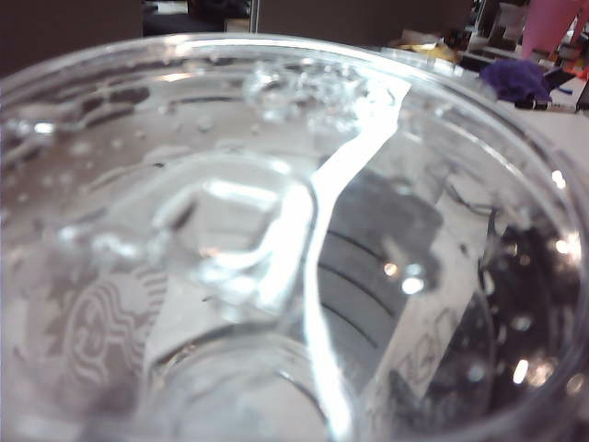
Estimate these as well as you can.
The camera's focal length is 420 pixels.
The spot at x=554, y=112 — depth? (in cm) 81.3 cm
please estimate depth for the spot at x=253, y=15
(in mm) 611 mm
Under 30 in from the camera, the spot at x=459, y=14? no
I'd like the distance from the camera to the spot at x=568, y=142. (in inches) 26.0 in
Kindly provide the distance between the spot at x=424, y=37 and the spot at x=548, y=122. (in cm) 31.2 cm
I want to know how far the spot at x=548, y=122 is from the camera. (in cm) 74.7 cm
